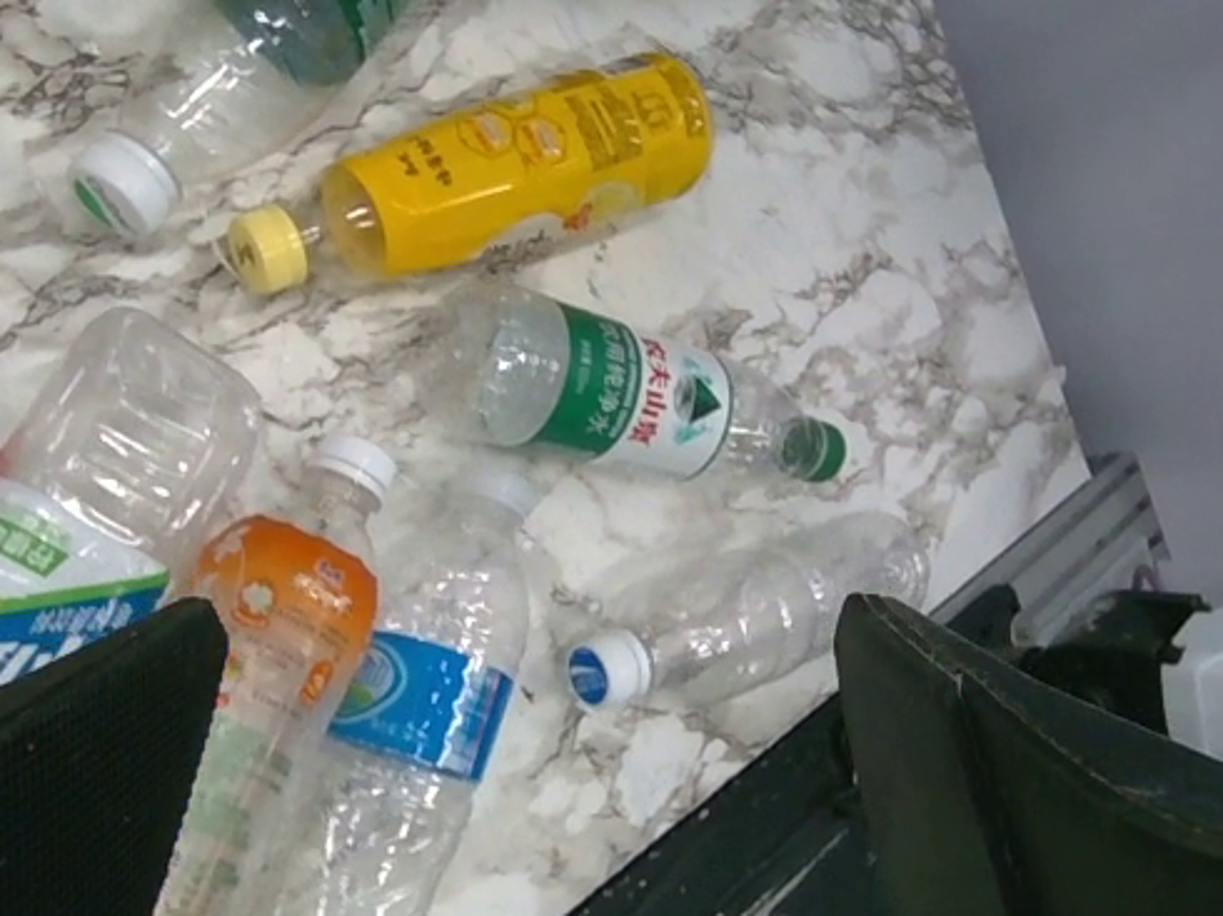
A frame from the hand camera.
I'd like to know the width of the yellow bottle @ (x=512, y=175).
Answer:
Approx. 2.1 inches
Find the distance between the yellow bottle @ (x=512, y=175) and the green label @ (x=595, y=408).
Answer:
Approx. 3.8 inches
